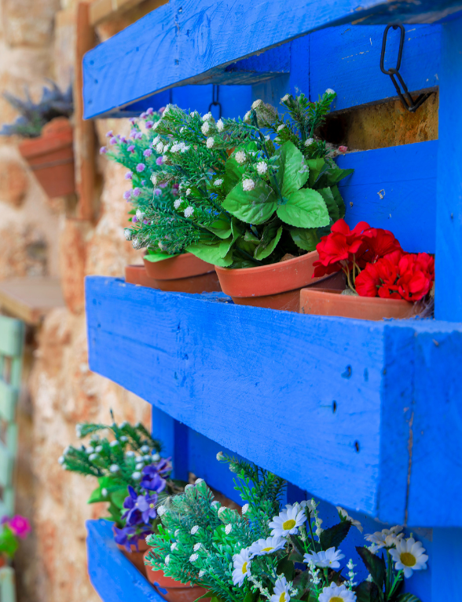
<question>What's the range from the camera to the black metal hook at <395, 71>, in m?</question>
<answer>0.86 metres</answer>
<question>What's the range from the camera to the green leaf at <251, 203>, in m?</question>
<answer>0.92 metres</answer>
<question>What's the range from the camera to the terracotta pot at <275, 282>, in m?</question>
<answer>0.93 metres</answer>
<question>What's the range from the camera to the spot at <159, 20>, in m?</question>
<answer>1.07 metres</answer>
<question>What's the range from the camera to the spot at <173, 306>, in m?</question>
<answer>1.08 metres</answer>
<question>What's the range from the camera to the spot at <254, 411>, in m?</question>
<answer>0.91 metres</answer>
